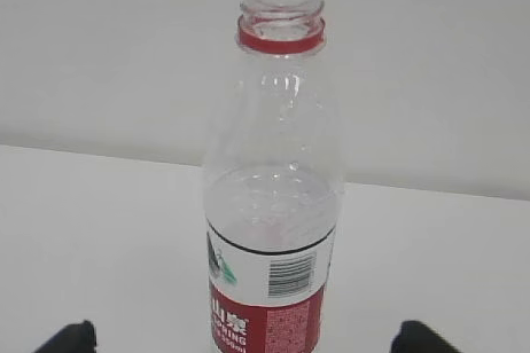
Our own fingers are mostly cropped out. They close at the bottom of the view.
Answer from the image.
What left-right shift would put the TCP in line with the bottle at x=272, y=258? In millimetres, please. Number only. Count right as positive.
16
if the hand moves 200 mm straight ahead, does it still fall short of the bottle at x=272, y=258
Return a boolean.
False
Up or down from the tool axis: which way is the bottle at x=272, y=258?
down
